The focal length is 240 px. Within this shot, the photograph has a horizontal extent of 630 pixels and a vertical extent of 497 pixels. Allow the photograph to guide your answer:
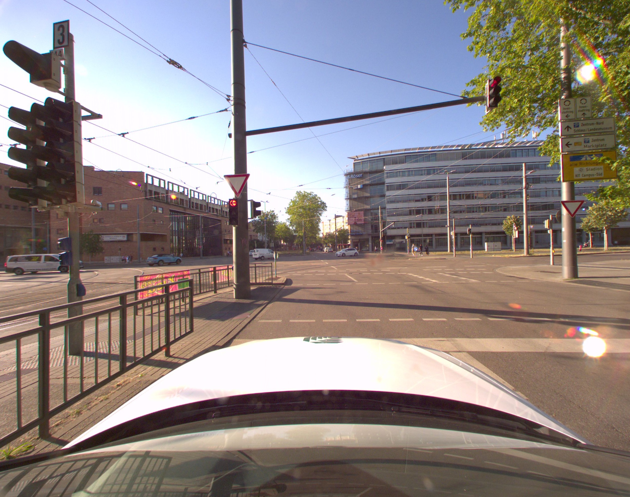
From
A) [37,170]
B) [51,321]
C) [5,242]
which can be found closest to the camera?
[37,170]

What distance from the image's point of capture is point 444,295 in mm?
7445

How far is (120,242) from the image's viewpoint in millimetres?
52435

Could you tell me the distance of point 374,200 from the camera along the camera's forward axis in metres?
63.4

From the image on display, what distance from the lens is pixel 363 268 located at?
16945 mm

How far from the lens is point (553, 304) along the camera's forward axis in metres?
6.10

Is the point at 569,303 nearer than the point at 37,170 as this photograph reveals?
No

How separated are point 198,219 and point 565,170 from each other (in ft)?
215

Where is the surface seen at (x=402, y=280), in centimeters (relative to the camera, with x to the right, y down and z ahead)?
(387, 152, 1096)

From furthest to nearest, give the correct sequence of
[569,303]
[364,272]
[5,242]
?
1. [5,242]
2. [364,272]
3. [569,303]

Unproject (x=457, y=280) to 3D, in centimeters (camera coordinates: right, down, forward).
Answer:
(627, 148, 1068)

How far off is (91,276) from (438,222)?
6226 centimetres

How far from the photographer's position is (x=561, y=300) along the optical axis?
6.60m

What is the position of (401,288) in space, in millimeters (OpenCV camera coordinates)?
(2999, 1509, 8635)

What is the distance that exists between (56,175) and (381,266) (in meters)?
17.9

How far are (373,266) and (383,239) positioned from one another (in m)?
49.9

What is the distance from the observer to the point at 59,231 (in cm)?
5401

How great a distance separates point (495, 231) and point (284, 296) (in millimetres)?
67771

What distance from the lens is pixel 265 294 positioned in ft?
26.2

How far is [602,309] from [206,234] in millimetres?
77488

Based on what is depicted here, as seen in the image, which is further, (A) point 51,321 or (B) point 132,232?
(B) point 132,232

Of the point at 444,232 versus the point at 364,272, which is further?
the point at 444,232

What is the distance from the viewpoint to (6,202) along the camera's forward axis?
49597 millimetres
